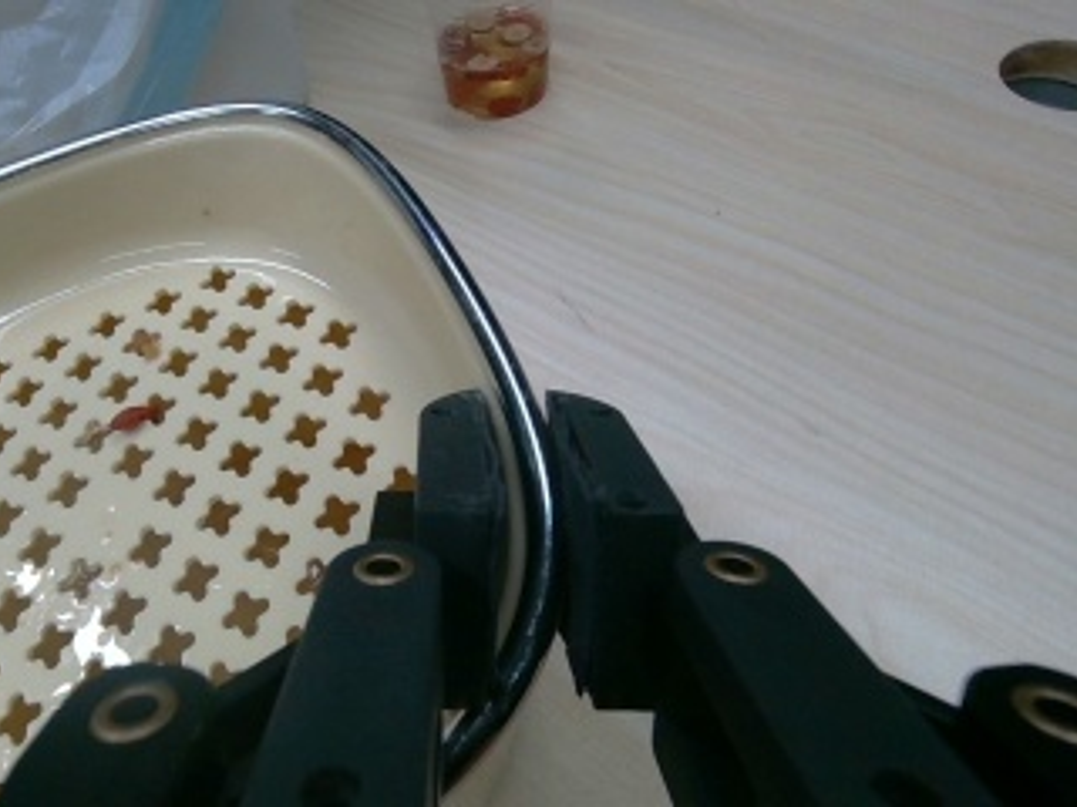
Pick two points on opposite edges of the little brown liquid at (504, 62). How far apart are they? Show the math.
Actual size ~ 4.7 cm
Edges: (442, 62), (546, 62)
Apparent size = 546 - 442 = 104 px
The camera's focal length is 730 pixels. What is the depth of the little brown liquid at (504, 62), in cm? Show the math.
Distance = focal length * actual size / apparent size = 730 * 4.7 / 104 = 33.0 cm
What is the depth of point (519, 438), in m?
0.09
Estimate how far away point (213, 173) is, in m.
0.15
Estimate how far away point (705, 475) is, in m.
0.23
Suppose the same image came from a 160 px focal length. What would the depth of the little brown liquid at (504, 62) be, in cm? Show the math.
Distance = focal length * actual size / apparent size = 160 * 4.7 / 104 = 7.2 cm
